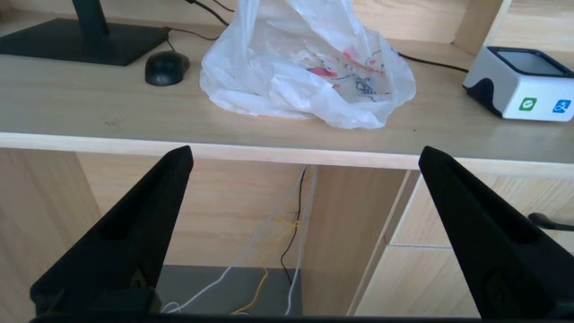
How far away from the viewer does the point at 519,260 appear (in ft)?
0.243

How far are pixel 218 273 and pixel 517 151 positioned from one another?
112.7 centimetres

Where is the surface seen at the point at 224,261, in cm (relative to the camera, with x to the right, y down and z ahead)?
(-25.9, 39.6, 124.7)

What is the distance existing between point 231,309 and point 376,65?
1009 millimetres

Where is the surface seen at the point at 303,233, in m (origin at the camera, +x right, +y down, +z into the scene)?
(0.063, 0.241, 1.075)

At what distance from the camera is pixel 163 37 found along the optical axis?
564mm

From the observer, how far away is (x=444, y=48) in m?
0.689

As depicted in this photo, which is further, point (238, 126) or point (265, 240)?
point (265, 240)

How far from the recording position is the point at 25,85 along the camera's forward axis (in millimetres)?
383

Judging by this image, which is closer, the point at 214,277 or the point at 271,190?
the point at 271,190

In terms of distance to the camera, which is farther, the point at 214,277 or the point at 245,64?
the point at 214,277

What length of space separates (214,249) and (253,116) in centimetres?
96.2

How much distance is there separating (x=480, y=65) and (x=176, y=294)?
120.4cm

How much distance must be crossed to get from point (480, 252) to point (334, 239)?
1.989ft

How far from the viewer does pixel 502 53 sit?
43.7 cm

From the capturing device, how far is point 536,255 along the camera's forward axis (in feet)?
0.248

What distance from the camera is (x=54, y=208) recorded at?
0.838 metres

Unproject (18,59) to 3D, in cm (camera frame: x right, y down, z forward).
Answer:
(-40.6, -16.4, 44.9)

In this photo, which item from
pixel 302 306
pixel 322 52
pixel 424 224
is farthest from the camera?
pixel 302 306

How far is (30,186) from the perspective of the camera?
75.5 cm

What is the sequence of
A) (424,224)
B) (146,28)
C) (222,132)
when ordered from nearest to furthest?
(222,132)
(424,224)
(146,28)

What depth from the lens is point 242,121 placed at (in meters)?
0.348

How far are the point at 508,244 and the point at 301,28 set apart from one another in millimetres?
525
